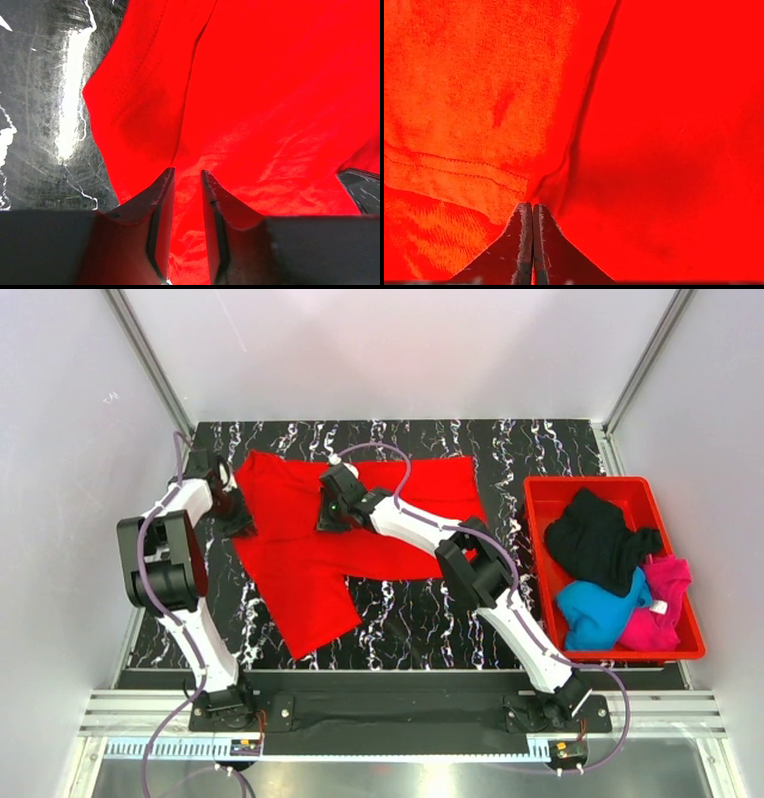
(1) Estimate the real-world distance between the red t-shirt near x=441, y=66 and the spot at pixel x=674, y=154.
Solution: Straight line: 10.5 centimetres.
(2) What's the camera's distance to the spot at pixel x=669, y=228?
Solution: Close to 13.7 centimetres.
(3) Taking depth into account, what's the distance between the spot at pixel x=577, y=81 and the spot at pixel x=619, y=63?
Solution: Just about 1.6 centimetres.
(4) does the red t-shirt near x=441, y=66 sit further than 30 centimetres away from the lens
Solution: No
